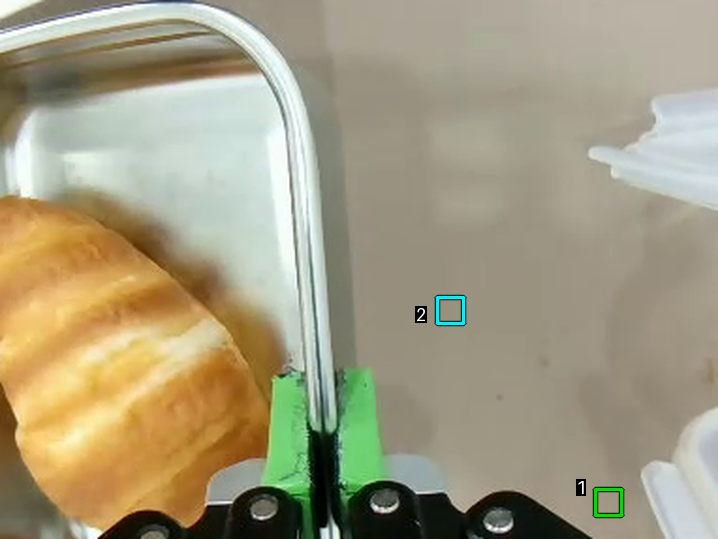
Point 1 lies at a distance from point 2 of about 4.9 inches.
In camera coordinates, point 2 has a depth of 12.2 inches.
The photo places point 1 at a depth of 12.1 inches.
